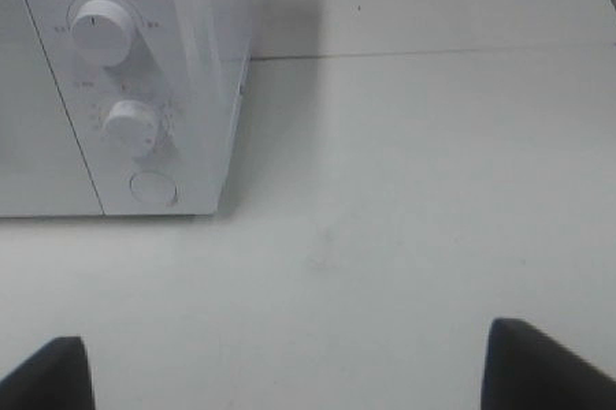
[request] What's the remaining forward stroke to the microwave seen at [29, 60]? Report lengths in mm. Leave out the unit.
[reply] 360
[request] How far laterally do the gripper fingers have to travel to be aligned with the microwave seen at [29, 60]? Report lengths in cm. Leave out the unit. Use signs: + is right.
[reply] -15.4
